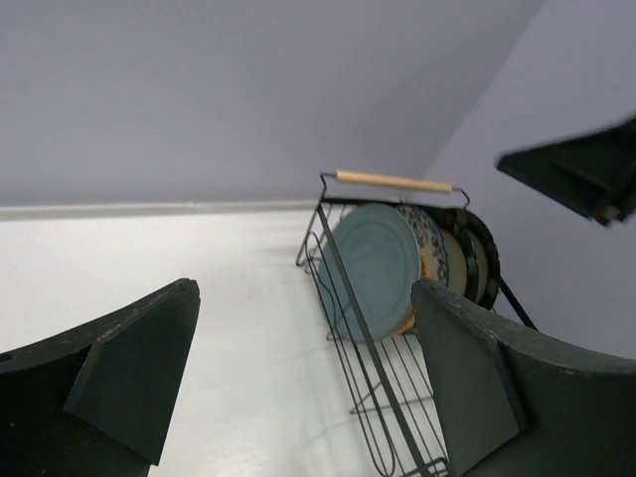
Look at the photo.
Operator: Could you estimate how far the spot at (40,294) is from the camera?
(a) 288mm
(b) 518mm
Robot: b
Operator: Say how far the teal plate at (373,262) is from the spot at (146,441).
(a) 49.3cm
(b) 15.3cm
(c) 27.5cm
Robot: a
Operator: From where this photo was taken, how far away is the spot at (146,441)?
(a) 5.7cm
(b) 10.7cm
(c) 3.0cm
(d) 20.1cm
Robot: b
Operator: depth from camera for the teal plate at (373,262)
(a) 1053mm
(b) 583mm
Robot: b
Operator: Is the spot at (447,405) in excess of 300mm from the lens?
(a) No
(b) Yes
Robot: a
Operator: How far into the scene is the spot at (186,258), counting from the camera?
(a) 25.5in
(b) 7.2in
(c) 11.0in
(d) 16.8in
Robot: a
